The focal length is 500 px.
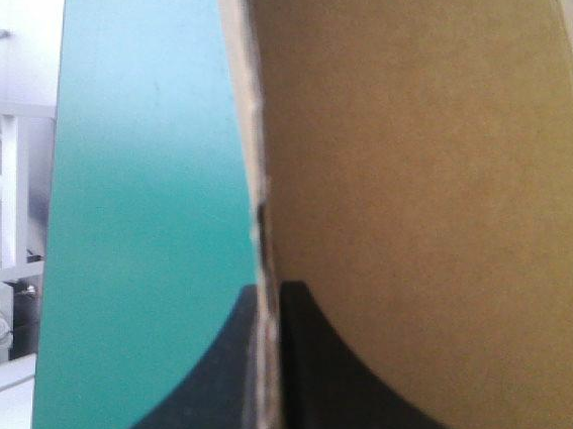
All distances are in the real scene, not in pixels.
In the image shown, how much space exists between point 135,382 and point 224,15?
1.040 feet

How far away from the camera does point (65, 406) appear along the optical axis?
50.4 cm

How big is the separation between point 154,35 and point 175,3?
0.032 metres

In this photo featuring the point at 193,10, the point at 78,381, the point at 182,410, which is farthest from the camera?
the point at 78,381

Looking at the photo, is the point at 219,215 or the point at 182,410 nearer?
the point at 182,410

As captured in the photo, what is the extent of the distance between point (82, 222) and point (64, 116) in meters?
0.101

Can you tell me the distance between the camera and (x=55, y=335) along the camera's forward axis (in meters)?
0.496

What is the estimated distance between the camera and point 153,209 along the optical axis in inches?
15.98

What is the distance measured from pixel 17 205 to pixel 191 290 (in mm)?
1333

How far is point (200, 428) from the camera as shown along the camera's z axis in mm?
65

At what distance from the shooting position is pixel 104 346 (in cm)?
46.5

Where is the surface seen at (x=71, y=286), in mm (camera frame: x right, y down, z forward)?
(-204, 68, 474)

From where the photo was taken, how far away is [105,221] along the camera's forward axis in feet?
1.437

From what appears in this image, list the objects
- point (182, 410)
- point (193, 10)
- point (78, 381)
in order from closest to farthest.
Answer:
point (182, 410) → point (193, 10) → point (78, 381)

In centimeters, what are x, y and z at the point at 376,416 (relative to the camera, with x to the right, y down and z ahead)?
(1.2, 2.6, 6.8)

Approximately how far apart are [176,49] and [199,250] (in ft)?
0.512

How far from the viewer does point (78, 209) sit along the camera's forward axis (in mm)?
458

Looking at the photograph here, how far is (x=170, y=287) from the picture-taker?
410mm

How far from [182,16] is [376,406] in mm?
357

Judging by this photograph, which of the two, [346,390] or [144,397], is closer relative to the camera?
[346,390]

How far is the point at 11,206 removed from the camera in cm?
149.9

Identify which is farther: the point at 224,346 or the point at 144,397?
the point at 144,397

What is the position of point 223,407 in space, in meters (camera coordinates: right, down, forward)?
(-0.009, 0.027, 0.071)
